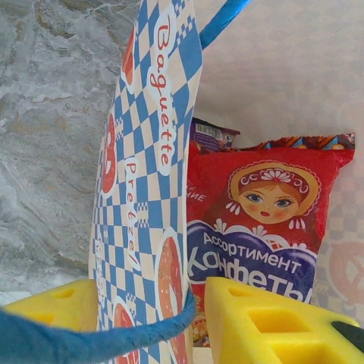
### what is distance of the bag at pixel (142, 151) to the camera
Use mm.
128

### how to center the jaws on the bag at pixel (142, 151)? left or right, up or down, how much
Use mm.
3 to the left and 28 up

